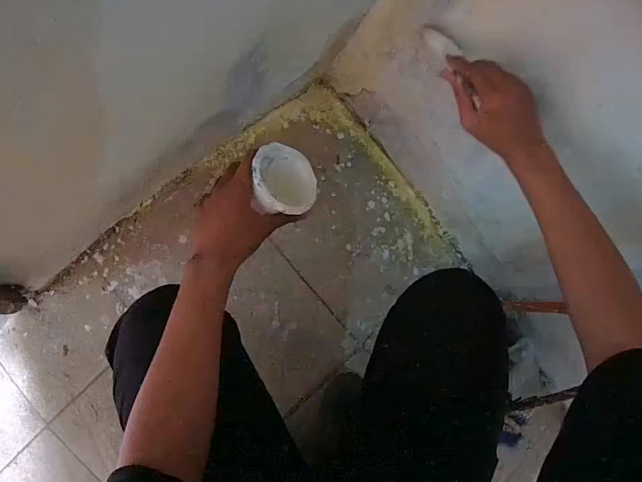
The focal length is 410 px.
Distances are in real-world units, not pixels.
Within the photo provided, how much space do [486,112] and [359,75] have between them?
16.43 inches

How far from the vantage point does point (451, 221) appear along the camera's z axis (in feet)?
2.871

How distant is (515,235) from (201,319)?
612mm

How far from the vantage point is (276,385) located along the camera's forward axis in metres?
0.776

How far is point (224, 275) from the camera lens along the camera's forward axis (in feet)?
1.501

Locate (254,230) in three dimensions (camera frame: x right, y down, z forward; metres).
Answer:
(-0.082, -0.012, 0.502)

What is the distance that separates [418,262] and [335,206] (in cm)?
22.8

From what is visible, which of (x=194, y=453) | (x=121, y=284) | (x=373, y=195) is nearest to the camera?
(x=194, y=453)

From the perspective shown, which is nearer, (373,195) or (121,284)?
(121,284)

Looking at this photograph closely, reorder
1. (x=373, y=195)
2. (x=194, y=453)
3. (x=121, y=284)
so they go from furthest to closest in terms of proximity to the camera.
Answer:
1. (x=373, y=195)
2. (x=121, y=284)
3. (x=194, y=453)

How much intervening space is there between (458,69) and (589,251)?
0.841 ft

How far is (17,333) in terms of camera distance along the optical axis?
0.642m

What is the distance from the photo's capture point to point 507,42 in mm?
463

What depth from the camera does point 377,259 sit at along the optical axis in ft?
2.895

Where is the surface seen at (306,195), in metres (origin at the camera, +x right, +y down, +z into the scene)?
(-0.018, -0.056, 0.508)

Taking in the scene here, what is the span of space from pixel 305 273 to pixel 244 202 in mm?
361

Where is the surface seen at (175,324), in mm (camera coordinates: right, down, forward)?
(-155, 88, 413)

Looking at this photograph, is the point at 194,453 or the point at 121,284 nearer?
the point at 194,453

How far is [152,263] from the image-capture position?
74.5cm

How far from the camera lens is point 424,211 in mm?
924

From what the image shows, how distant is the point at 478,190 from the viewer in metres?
0.746

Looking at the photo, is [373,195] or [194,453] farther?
[373,195]

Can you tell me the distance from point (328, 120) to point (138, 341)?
0.620 meters
